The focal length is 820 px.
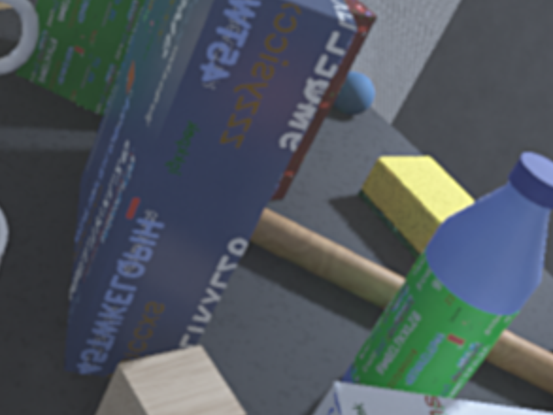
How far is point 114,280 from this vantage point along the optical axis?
39.3 centimetres

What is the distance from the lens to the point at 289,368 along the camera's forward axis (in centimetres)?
49.1

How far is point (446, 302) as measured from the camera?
42.4 centimetres

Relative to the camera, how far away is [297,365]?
49.6 centimetres

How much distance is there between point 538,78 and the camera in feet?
6.619

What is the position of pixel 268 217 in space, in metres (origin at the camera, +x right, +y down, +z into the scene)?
(-0.005, 0.007, 0.563)

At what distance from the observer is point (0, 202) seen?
50.7 centimetres

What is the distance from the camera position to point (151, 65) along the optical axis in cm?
40.9

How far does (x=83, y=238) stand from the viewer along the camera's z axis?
0.475 metres

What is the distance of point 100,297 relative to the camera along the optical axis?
1.308ft

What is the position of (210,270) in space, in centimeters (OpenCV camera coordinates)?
(-3.1, 3.0, 39.8)
